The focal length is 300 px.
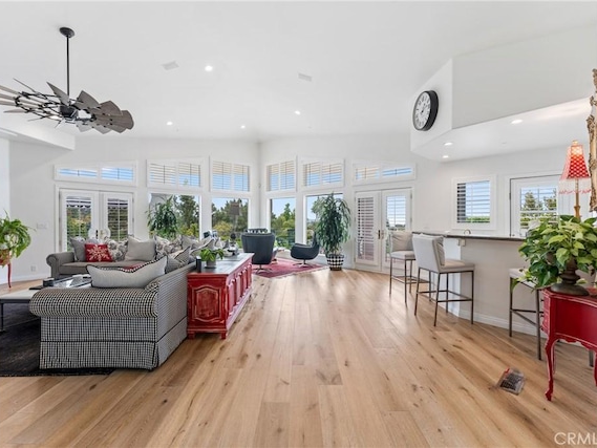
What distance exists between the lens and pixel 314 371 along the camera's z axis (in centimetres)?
251

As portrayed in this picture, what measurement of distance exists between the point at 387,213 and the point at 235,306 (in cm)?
466

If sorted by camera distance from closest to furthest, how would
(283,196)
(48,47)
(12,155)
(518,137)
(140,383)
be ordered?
(140,383) < (48,47) < (518,137) < (12,155) < (283,196)

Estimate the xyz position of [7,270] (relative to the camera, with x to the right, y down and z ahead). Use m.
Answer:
(-5.73, 0.91, 5.96)

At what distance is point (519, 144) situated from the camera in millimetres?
4743

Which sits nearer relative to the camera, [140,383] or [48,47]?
[140,383]

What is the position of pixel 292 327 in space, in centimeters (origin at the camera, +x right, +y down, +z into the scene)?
(-8, 121, 354)

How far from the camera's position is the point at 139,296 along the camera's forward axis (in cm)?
248

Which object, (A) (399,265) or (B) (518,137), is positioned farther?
(A) (399,265)

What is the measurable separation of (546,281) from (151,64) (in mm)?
4955

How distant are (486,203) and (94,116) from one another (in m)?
6.31

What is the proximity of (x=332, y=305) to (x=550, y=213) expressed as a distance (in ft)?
13.3

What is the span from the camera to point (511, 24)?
312 centimetres

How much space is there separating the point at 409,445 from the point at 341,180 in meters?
6.71

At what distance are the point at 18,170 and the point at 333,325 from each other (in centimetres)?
726

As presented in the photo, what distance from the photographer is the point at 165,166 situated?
8090 mm

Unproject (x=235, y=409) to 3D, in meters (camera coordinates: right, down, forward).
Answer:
(-0.42, 1.24, 2.02)

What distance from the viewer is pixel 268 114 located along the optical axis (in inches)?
261

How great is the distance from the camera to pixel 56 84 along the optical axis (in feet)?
14.9

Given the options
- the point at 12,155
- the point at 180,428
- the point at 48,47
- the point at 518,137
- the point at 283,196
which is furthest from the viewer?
the point at 283,196

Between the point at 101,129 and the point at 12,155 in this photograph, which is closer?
the point at 101,129

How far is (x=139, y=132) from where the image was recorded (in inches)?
290

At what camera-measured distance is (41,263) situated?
6.53 m
